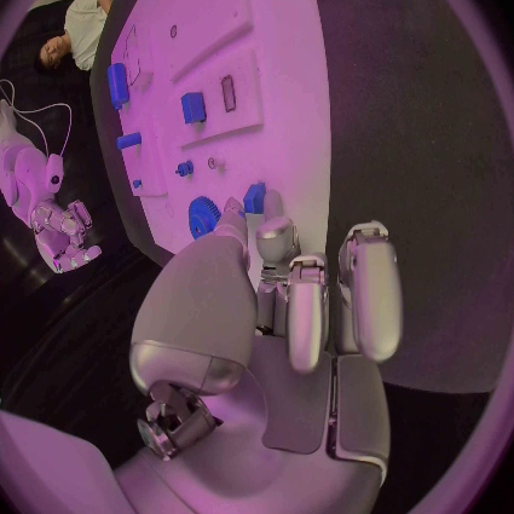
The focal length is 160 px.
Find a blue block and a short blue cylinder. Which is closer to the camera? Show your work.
Blue block: at (192, 104), depth ≈ 12.8 cm
Short blue cylinder: at (120, 90), depth ≈ 18.8 cm
Compare the depths: 12.8 < 18.8
Closer: blue block
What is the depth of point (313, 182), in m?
0.123
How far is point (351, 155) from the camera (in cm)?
9.9
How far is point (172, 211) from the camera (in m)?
0.264
